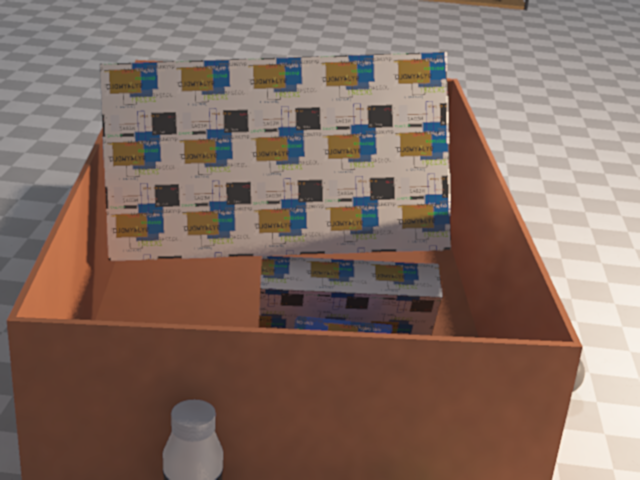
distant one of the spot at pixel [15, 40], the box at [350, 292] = The spot at pixel [15, 40]
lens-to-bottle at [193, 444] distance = 0.665 m
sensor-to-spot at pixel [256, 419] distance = 0.704 m
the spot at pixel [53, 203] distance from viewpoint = 1.206 m
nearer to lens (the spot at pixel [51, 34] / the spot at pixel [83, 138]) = The spot at pixel [83, 138]
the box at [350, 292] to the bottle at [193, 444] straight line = 0.267 m
